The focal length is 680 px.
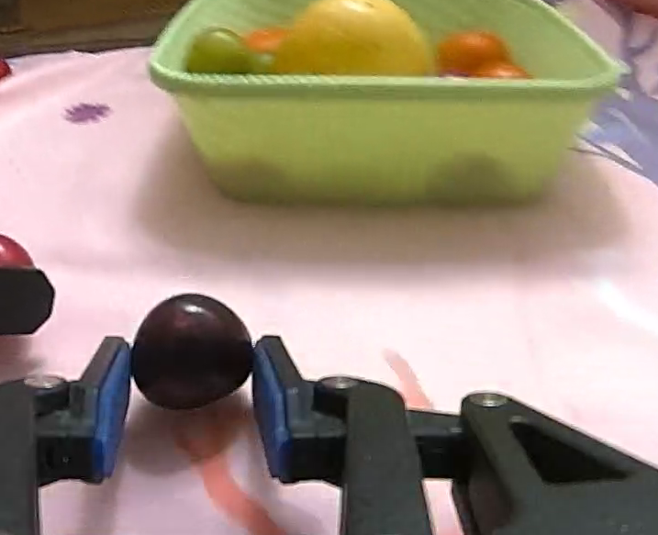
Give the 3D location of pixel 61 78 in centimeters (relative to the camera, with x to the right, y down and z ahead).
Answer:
(-15.2, -10.9, 36.2)

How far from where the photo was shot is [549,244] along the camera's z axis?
23.4cm

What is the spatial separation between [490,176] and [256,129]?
0.285 feet

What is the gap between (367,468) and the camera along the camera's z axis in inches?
3.10

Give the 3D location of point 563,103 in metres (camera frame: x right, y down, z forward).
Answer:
(0.081, -0.052, 0.218)

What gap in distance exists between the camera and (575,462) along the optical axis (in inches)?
3.16

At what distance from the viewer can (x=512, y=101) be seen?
0.708ft

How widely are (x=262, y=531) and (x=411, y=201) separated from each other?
143mm

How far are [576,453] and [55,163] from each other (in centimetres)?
26.5

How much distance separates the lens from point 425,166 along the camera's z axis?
0.24 meters

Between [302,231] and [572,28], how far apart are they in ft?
0.50

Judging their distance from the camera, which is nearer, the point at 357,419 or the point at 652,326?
the point at 357,419

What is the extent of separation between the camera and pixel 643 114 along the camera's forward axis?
1.059ft

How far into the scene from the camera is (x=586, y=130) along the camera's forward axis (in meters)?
0.31

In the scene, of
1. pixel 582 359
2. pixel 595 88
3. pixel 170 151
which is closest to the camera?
pixel 582 359

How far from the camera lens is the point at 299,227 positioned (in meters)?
0.24

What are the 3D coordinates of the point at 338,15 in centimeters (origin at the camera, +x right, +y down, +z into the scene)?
(0.6, -9.2, 24.1)

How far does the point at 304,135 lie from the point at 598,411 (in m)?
0.13

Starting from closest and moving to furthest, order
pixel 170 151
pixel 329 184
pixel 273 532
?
pixel 273 532 → pixel 329 184 → pixel 170 151

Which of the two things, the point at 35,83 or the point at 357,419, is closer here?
the point at 357,419

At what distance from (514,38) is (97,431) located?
30.8 cm

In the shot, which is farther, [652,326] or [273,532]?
[652,326]

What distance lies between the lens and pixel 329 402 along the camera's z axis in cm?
10.8
